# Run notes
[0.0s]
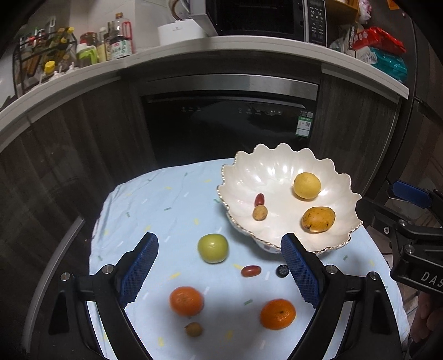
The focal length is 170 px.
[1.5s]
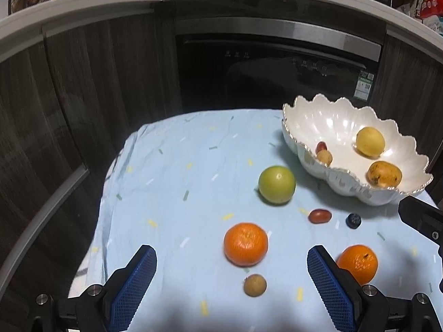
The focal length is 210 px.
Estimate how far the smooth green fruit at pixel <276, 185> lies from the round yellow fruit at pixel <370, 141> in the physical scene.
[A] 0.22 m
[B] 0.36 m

A

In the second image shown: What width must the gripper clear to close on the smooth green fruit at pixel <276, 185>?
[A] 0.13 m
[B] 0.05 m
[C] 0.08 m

B

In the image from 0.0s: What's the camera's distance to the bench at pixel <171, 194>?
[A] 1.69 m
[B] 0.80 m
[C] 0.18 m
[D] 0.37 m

D

